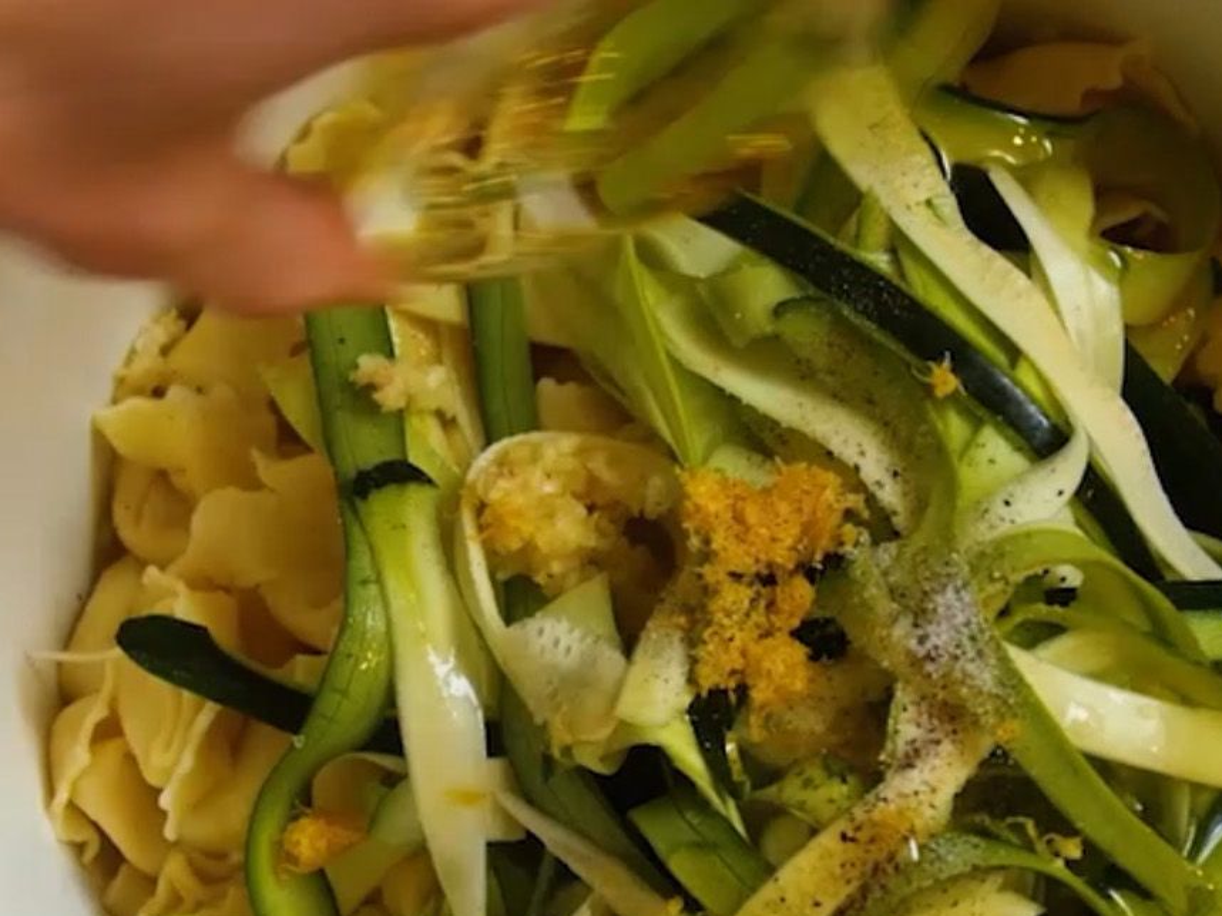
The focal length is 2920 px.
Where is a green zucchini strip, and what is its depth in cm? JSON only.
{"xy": [413, 606], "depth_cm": 42.4}
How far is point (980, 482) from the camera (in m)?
0.418
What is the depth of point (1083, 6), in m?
0.438
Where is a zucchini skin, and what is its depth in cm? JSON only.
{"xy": [922, 344], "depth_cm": 42.1}
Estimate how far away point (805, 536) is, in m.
0.408
